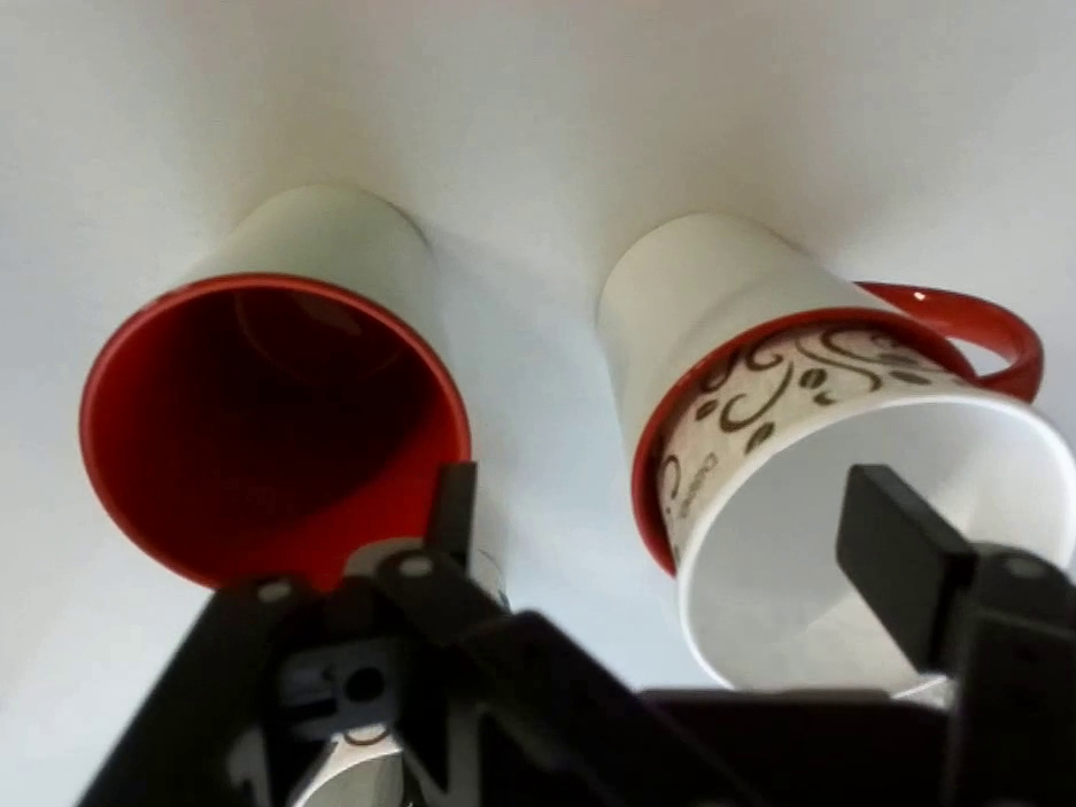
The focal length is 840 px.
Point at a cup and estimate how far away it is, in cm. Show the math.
Location: (789, 371)
Edge pixels: (630, 485), (1031, 408)
Apparent span = √((1031 − 630)² + (485 − 408)²) = 408 px
Physical span ≈ 8.4 cm
Depth = focal length × physical span ÷ apparent span = 840 × 8.4 ÷ 408 = 17.3 cm
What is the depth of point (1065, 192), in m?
0.29
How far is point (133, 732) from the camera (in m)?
0.09
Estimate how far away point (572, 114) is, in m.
0.27
